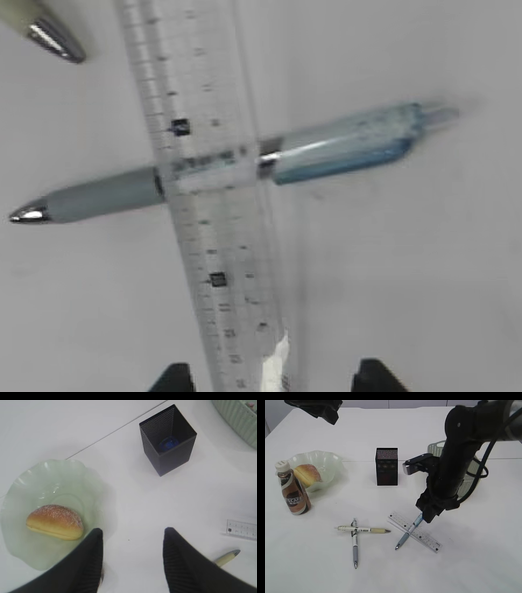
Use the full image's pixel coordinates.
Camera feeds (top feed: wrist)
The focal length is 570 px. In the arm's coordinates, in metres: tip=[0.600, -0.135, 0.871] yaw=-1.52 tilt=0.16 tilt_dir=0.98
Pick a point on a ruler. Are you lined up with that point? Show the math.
Ruler: at (212, 210)
Going straight down, the gripper lands at: (294, 259)
Offset right in the image ≈ -0.027 m
Offset up in the image ≈ 0.017 m
Image right, in the arm's axes = (cos(yaw), sin(yaw)) = (cos(-1.52), sin(-1.52)) = (0.051, -0.999)
Image up, in the arm's axes = (-sin(yaw), cos(yaw)) = (0.999, 0.051)
Move = offset right × image right + offset up × image up = -0.027 × (0.051, -0.999) + 0.017 × (0.999, 0.051) = (0.016, 0.028) m
Target = tip + move = (0.600, -0.135) + (0.016, 0.028) = (0.616, -0.107) m
Length of the move = √(0.016² + 0.028²) = 0.032 m
Lined up (within 0.02 m)? 0.032 ≥ 0.02, so no
